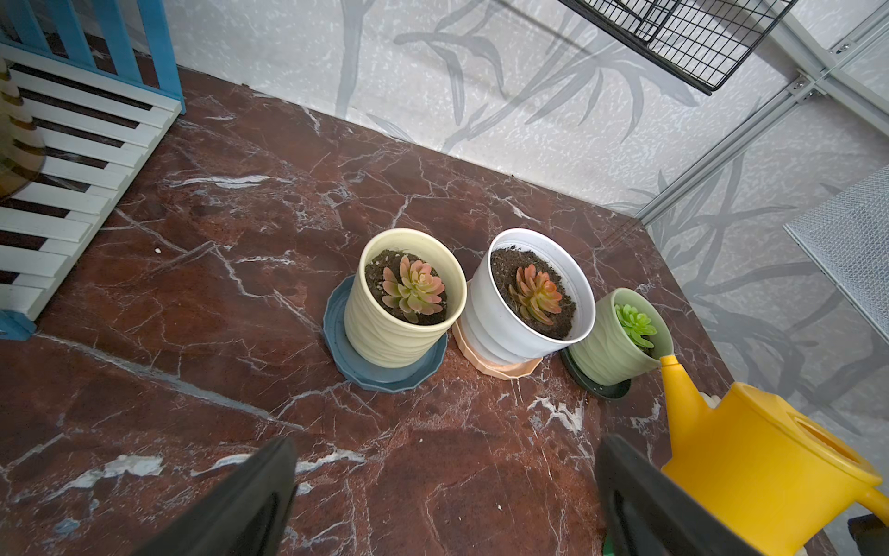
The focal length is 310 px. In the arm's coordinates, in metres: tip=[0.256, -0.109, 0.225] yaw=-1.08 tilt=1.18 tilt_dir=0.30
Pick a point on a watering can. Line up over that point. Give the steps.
Watering can: pixel (757, 462)
Where the gripper would land: (330, 506)
Offset right in the image ≈ 0.311 m
Offset up in the image ≈ 0.026 m
Image right, in the arm's axes = (cos(yaw), sin(yaw)) = (cos(-1.08), sin(-1.08)) = (0.471, -0.882)
Image up, in the arm's axes = (-sin(yaw), cos(yaw)) = (0.882, 0.471)
Move = offset right × image right + offset up × image up = 0.311 × (0.471, -0.882) + 0.026 × (0.882, 0.471) = (0.169, -0.262) m
Goal = tip + move = (0.256, -0.109) + (0.169, -0.262) = (0.425, -0.371) m
Length of the move = √(0.169² + (-0.262)²) = 0.312 m
Lined up before the move (within 0.02 m)? 0.312 ≥ 0.02, so no
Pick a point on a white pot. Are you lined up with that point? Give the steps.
White pot: pixel (498, 337)
Where the gripper would land: (330, 506)
Offset right in the image ≈ 0.123 m
Offset up in the image ≈ 0.129 m
Image right, in the arm's axes = (cos(yaw), sin(yaw)) = (cos(-1.08), sin(-1.08)) = (0.471, -0.882)
Image up, in the arm's axes = (-sin(yaw), cos(yaw)) = (0.882, 0.471)
Move = offset right × image right + offset up × image up = 0.123 × (0.471, -0.882) + 0.129 × (0.882, 0.471) = (0.172, -0.048) m
Goal = tip + move = (0.256, -0.109) + (0.172, -0.048) = (0.428, -0.157) m
Length of the move = √(0.172² + (-0.048)²) = 0.179 m
Lined up (within 0.02 m)? 0.179 ≥ 0.02, so no
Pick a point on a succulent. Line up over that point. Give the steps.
Succulent: pixel (538, 298)
Where the gripper would land: (330, 506)
Offset right in the image ≈ 0.162 m
Offset up in the image ≈ 0.167 m
Image right, in the arm's axes = (cos(yaw), sin(yaw)) = (cos(-1.08), sin(-1.08)) = (0.471, -0.882)
Image up, in the arm's axes = (-sin(yaw), cos(yaw)) = (0.882, 0.471)
Move = offset right × image right + offset up × image up = 0.162 × (0.471, -0.882) + 0.167 × (0.882, 0.471) = (0.224, -0.064) m
Goal = tip + move = (0.256, -0.109) + (0.224, -0.064) = (0.480, -0.173) m
Length of the move = √(0.224² + (-0.064)²) = 0.233 m
Lined up before the move (within 0.02 m)? 0.233 ≥ 0.02, so no
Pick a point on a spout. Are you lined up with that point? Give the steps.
Spout: pixel (686, 406)
Where the gripper would land: (330, 506)
Offset right in the image ≈ 0.322 m
Offset up in the image ≈ 0.080 m
Image right, in the arm's axes = (cos(yaw), sin(yaw)) = (cos(-1.08), sin(-1.08)) = (0.471, -0.882)
Image up, in the arm's axes = (-sin(yaw), cos(yaw)) = (0.882, 0.471)
Move = offset right × image right + offset up × image up = 0.322 × (0.471, -0.882) + 0.080 × (0.882, 0.471) = (0.222, -0.246) m
Goal = tip + move = (0.256, -0.109) + (0.222, -0.246) = (0.478, -0.355) m
Length of the move = √(0.222² + (-0.246)²) = 0.331 m
Lined up (within 0.02 m)? 0.331 ≥ 0.02, so no
